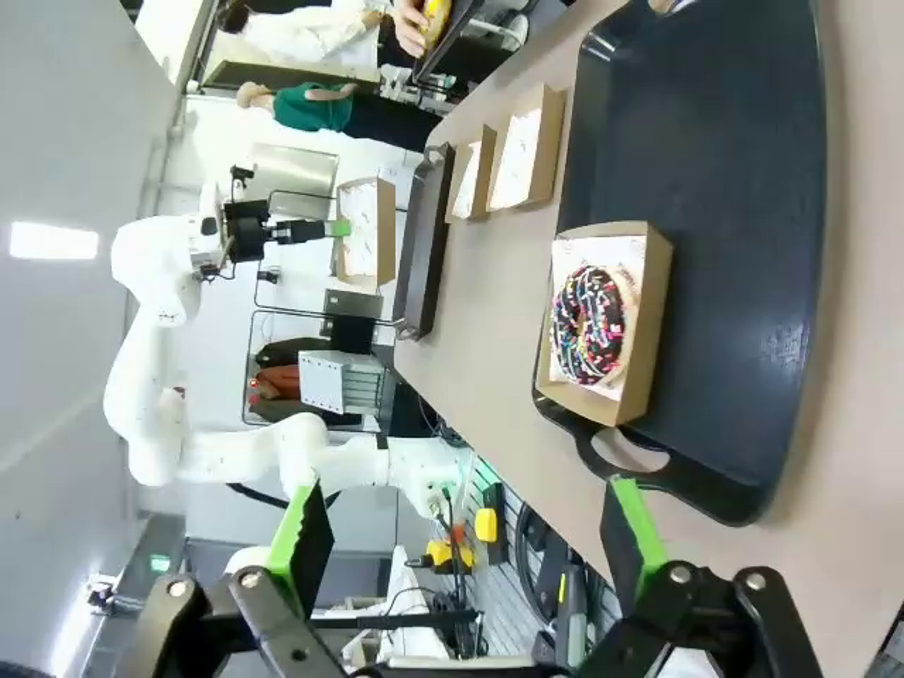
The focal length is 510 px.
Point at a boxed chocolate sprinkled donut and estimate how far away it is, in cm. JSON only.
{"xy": [610, 267], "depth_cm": 37.5}
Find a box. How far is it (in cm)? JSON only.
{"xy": [523, 177], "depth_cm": 57.8}
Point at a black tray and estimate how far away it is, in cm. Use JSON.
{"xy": [698, 116], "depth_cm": 32.1}
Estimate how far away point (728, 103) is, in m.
0.29
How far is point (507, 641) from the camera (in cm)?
81.7
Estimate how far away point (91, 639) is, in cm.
251.6
